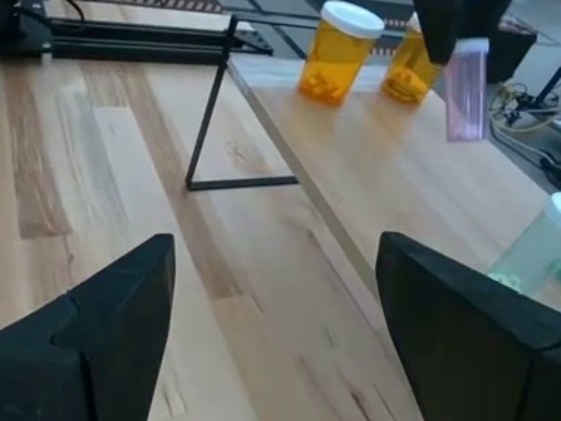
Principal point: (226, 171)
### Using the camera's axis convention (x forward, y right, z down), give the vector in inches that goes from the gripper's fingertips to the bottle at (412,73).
[11.4, 5.4, -3.9]

